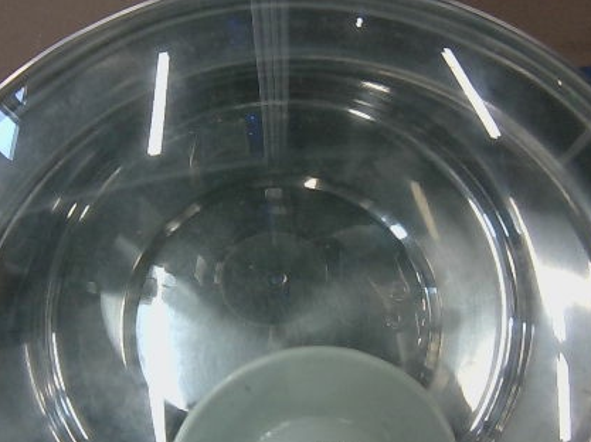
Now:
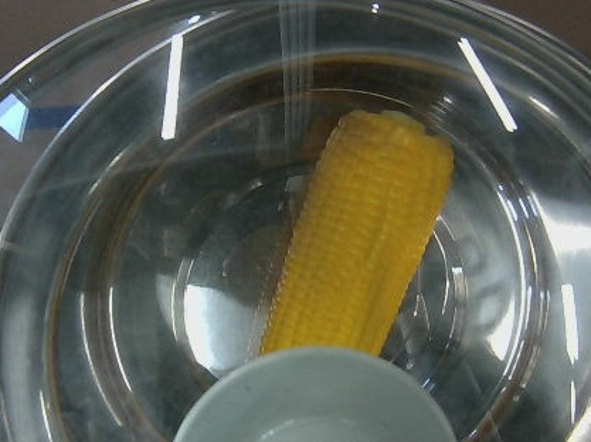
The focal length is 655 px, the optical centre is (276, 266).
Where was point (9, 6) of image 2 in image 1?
out of view
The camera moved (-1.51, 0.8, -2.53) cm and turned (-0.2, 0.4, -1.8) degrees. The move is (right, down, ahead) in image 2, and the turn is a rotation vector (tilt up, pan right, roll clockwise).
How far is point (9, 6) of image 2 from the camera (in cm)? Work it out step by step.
Match in image 1: out of view, so can't triangulate
Depth by eye: about 30.4 cm
